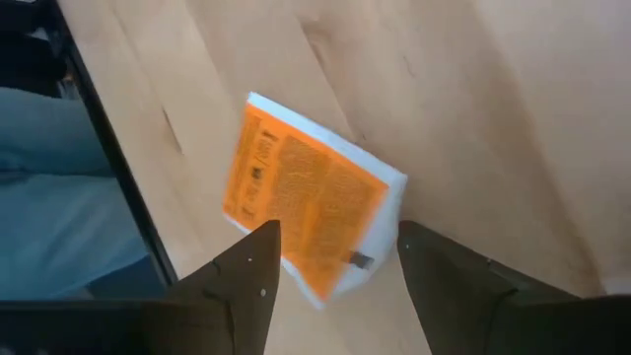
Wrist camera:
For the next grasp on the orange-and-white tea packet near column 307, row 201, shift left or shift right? Left.
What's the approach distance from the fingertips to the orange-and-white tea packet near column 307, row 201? 1.7 cm forward.
